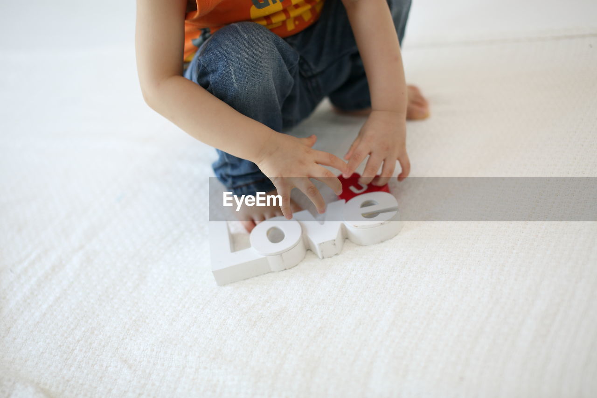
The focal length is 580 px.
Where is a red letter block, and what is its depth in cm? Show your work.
Position in the image: (357, 187)
Opposite edges: (342, 186), (389, 188)
Apparent size = sqrt((389 - 342)^2 + (188 - 186)^2) = 47 px
Physical size ≈ 5.7 cm
Depth = focal length * physical size / apparent size = 580 * 5.7 / 47 = 70.3 cm
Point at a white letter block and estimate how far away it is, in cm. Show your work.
Position in the image: (302, 236)
Opposite edges: (211, 261), (398, 211)
Apparent size = sqrt((398 - 211)^2 + (261 - 211)^2) = 194 px
Physical size ≈ 21.4 cm
Depth = focal length * physical size / apparent size = 580 * 21.4 / 194 = 64.0 cm
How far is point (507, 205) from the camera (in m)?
0.649
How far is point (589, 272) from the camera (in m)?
0.555
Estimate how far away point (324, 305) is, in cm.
59.6
